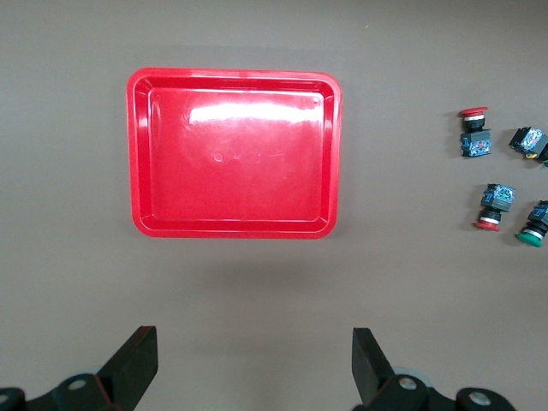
How much distance separates the camera from the red tray at [234, 151]? Round it.
Around 0.55m.

How far does the camera sit from the point at [501, 63]? Round it.
0.55m from the camera.

From the camera, how far is the point at [123, 14]? Round it.
About 0.51m from the camera.

From where the camera stands, is the point at [425, 346] or the point at [370, 50] closer?
I'd say the point at [370, 50].

Give the depth of the point at [151, 388] relative to the camera. Round it.
Approximately 0.61m.

Need depth of the point at [435, 213] from the camera. Round it.
0.58m or so.

How far back from the lens is the point at [419, 307]? Round it.
The depth is 0.61m.

